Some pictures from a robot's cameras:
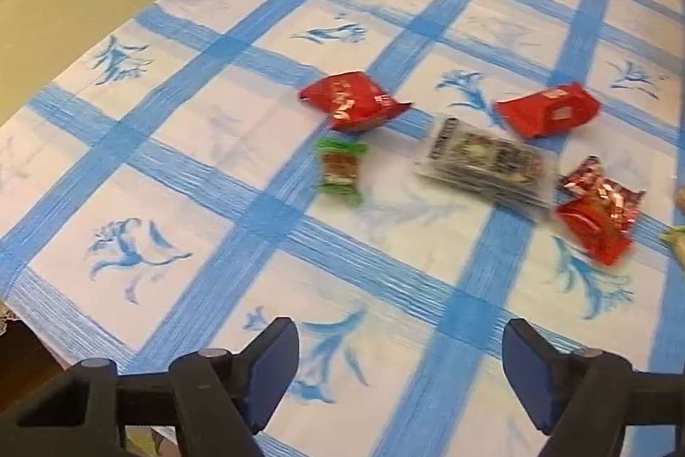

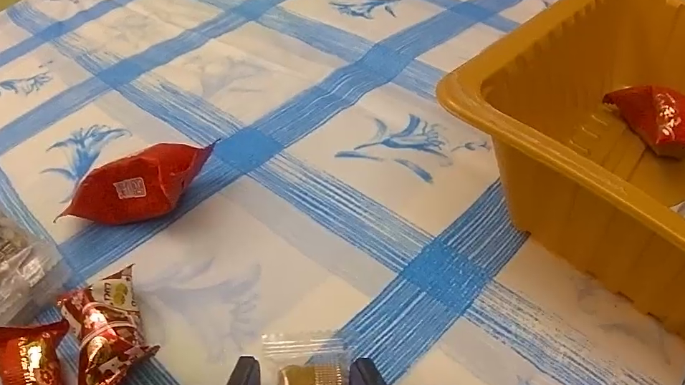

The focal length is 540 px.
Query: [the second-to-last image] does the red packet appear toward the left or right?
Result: right
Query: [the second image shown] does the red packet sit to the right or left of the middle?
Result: left
